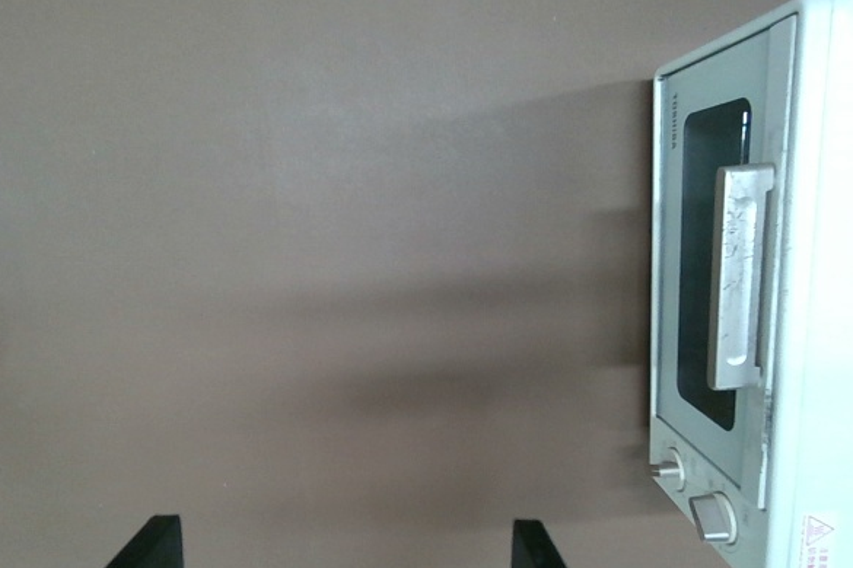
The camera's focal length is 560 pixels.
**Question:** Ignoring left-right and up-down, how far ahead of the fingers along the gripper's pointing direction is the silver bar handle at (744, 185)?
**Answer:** It's 175 mm.

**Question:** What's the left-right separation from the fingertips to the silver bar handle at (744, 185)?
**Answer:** 206 mm to the right to line up with the silver bar handle at (744, 185).

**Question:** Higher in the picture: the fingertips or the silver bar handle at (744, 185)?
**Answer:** The silver bar handle at (744, 185) is higher in the picture.

